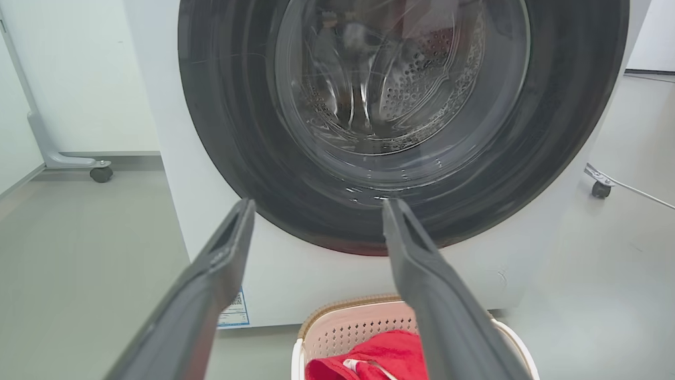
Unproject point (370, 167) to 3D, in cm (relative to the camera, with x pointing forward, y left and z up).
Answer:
(46.0, -4.6, 3.2)

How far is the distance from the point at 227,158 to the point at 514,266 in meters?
0.538

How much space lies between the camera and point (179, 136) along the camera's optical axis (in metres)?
0.393

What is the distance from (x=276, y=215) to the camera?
1.422 feet

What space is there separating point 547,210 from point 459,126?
220 mm

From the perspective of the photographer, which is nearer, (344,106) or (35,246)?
(344,106)

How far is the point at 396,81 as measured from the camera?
0.431m

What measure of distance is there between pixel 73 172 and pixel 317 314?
44.56 inches

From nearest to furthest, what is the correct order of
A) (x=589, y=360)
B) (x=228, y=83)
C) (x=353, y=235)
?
(x=228, y=83), (x=353, y=235), (x=589, y=360)

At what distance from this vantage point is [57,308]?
0.616 metres

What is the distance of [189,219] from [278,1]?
308mm

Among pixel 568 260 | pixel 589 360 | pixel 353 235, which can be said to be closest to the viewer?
pixel 353 235

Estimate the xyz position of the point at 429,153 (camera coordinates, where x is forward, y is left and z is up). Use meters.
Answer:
(0.470, -0.130, 0.052)

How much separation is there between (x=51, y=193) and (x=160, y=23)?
3.255 feet

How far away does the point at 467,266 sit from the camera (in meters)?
0.584

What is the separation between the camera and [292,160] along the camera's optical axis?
419 millimetres

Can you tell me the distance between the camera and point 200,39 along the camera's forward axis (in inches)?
12.48

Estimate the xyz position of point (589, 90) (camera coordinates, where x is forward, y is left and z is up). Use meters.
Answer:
(0.402, -0.304, 0.120)

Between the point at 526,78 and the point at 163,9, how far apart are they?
42.6 centimetres

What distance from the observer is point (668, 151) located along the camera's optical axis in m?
1.422

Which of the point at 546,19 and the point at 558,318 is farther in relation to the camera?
the point at 558,318

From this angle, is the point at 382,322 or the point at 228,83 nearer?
the point at 228,83

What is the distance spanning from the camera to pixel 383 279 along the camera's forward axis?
57.6 centimetres
